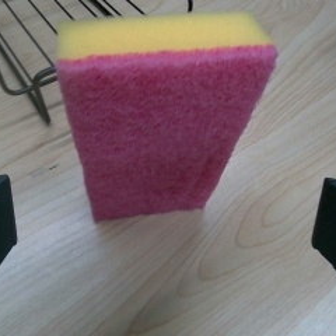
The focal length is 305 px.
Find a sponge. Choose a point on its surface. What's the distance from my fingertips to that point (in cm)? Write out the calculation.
Where the fingertips would meet: pixel (158, 188), depth ≈ 11.4 cm
Sponge: pixel (161, 126), depth ≈ 11.1 cm
Forward = object depth − fingertip depth = 11.1 − 11.4 = -0.3 cm
Right of the fingertips ≈ 0.1 cm
Down from the fingertips ≈ -2.3 cm
Distance = √(forward² + right² + down²) = √((-0.3)² + 0.1² + (-2.3)²) = 2.3 cm
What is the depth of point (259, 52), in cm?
9.2
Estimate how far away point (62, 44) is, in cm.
9.1
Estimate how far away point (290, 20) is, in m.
0.30
